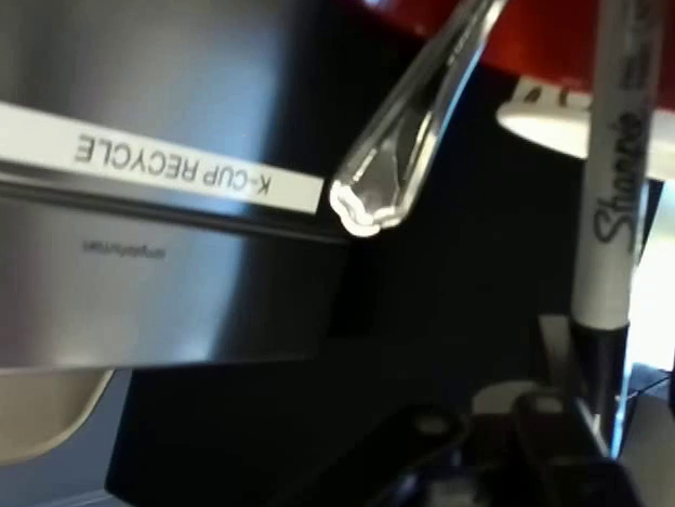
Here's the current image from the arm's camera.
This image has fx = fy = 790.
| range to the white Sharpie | 13.6 centimeters |
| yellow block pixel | yellow block not visible |
